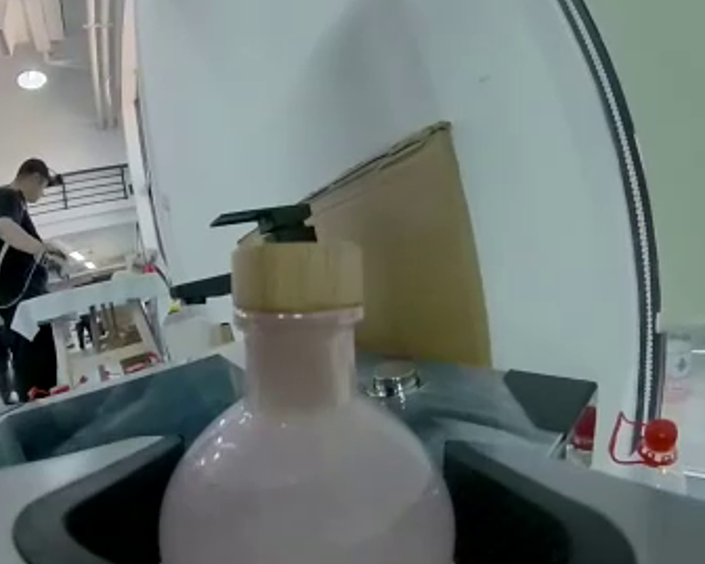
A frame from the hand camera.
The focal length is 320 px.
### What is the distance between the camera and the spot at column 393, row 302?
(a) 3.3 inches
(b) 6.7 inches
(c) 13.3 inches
c

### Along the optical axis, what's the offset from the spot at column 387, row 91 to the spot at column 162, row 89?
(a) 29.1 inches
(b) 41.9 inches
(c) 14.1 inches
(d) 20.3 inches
b

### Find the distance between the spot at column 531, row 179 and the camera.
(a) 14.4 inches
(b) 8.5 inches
b

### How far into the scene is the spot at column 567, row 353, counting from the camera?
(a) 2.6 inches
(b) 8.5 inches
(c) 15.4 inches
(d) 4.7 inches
b

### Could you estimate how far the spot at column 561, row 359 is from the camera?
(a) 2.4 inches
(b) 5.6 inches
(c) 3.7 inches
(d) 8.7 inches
d

